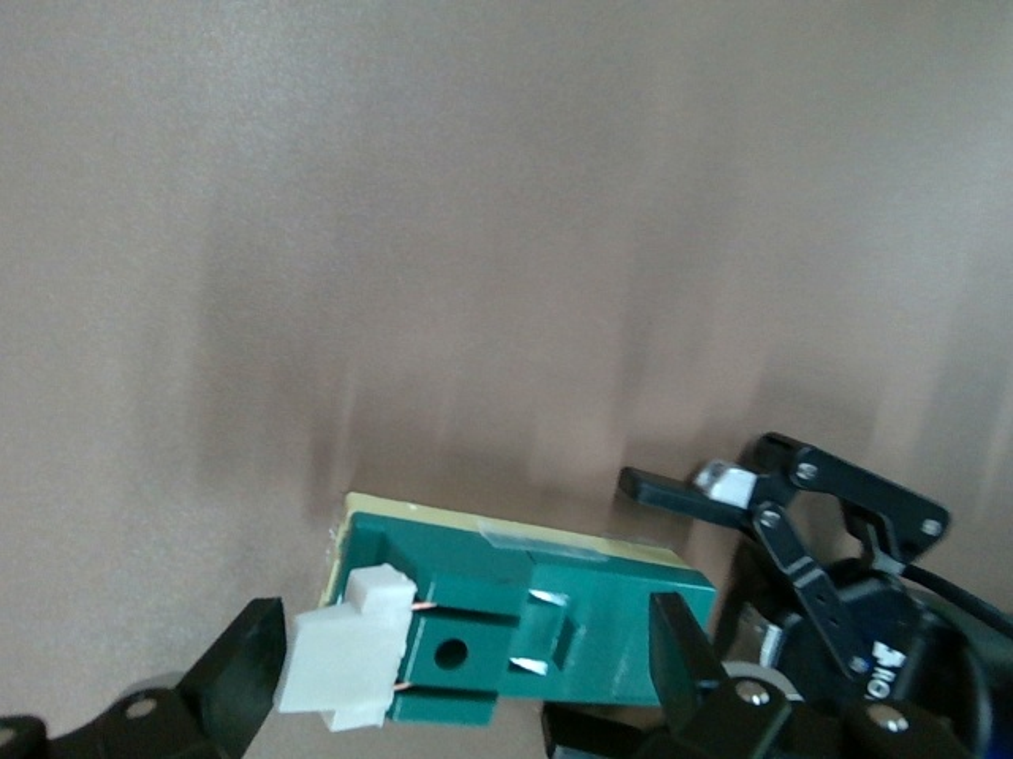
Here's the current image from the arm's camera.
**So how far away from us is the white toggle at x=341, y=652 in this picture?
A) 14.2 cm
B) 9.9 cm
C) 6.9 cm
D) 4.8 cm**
A

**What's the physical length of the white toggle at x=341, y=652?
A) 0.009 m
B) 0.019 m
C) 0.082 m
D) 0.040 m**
D

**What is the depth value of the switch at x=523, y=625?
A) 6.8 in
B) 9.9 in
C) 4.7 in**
A

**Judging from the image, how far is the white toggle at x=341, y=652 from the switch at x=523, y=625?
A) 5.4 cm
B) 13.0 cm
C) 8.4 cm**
A

